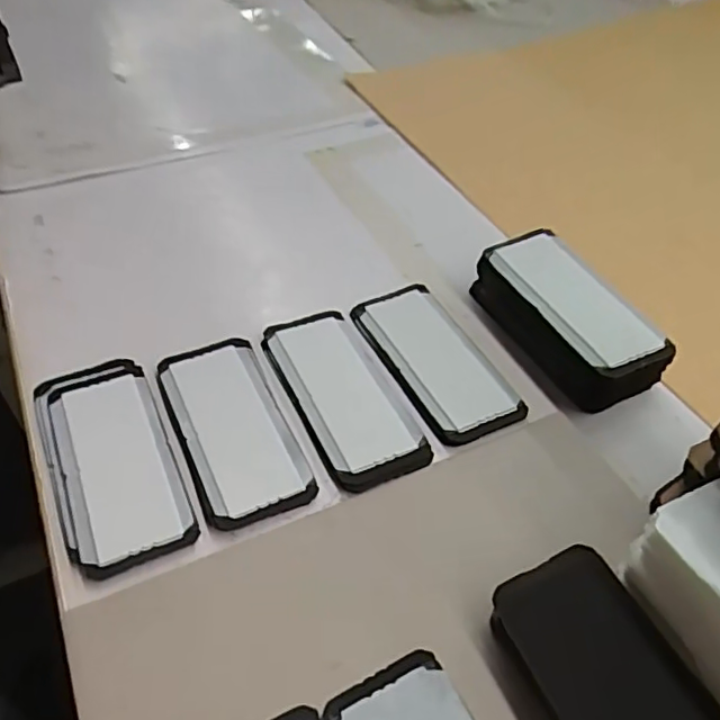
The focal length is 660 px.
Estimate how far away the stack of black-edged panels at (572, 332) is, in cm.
53.2
